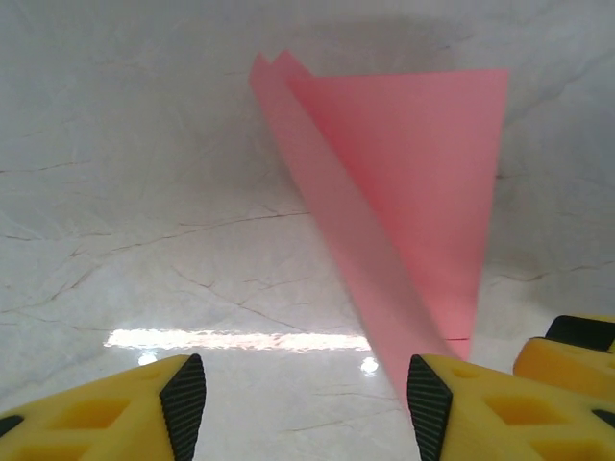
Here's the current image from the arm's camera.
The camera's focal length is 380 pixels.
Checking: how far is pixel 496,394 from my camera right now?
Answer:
69 millimeters
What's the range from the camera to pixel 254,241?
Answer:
148 millimeters
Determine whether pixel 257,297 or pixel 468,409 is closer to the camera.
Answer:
pixel 468,409
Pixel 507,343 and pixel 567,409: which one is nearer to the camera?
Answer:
pixel 567,409
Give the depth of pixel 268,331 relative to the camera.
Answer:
157 millimeters
